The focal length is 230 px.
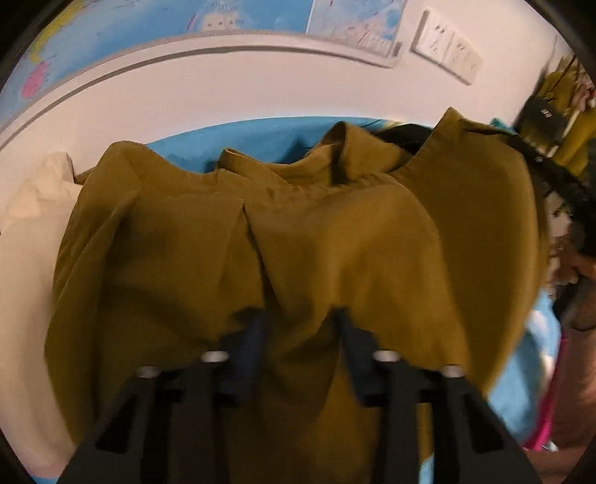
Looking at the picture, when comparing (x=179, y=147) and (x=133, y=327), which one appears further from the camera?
(x=179, y=147)

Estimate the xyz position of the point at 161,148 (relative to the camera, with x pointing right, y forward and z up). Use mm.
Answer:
(-143, 191, 114)

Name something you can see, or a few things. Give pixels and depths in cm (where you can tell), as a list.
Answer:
- mustard-yellow shirt (306, 231)
- blue-covered table (238, 138): 23.0 cm

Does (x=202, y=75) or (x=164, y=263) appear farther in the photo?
(x=202, y=75)

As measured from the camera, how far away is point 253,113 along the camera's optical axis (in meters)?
0.23

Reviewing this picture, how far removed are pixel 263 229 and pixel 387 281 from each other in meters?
0.08

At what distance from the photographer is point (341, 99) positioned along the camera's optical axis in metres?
0.27

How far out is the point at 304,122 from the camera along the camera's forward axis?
0.26 meters

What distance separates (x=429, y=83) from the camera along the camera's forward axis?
0.908 ft

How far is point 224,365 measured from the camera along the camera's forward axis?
2.75 inches

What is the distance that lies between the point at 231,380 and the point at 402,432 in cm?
5.4

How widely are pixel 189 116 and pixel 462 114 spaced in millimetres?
593

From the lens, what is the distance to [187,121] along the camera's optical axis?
0.650ft

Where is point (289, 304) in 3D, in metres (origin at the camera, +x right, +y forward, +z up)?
(-0.004, 0.113, -0.024)

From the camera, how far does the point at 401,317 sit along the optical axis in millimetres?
112

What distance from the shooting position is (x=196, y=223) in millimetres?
118

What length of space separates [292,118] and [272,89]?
0.05 metres

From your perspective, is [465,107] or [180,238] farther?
[465,107]
